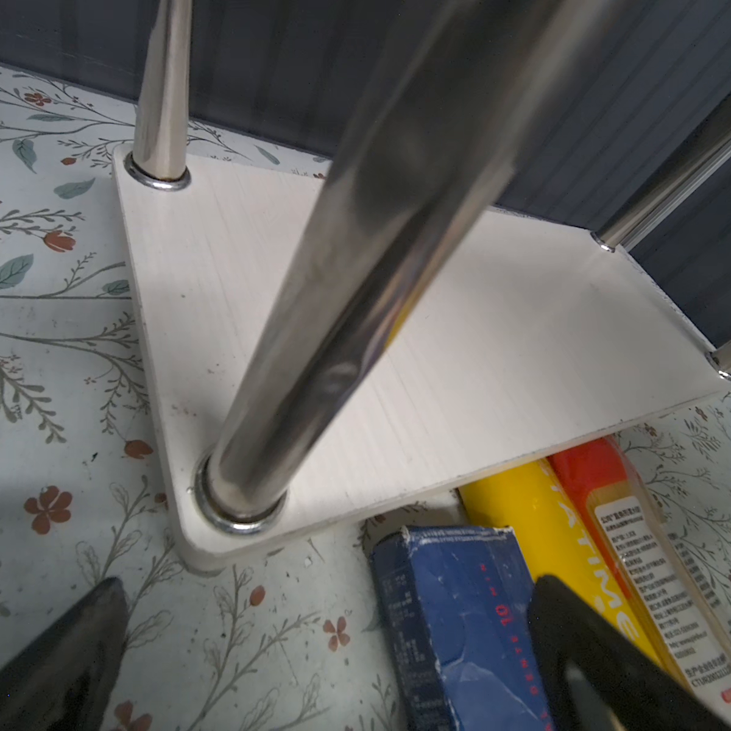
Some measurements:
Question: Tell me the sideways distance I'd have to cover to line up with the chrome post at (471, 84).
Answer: 0.6 inches right.

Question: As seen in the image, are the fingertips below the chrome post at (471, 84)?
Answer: Yes.

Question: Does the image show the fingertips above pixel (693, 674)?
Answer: Yes.

